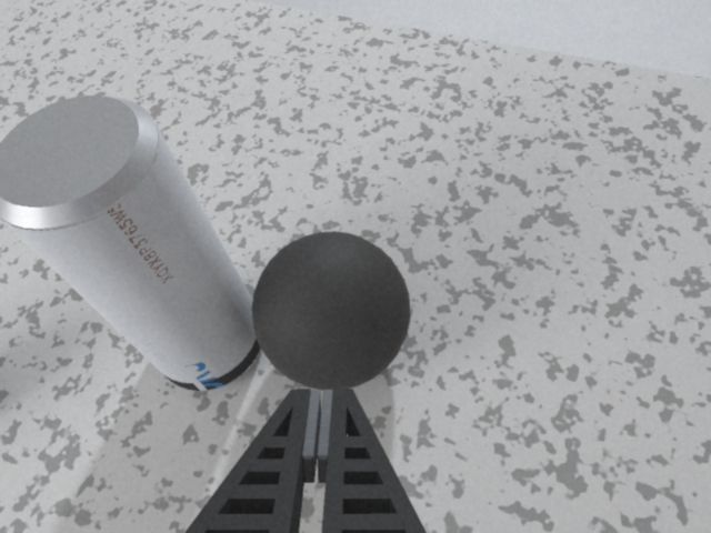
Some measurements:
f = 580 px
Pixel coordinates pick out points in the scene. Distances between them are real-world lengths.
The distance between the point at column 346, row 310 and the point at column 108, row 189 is 92mm.
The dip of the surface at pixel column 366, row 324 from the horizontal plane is 50°.
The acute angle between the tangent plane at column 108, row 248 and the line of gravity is 0°.
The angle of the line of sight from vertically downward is 33°.
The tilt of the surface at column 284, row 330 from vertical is 41°.
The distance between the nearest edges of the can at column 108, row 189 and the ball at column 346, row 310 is 4mm.
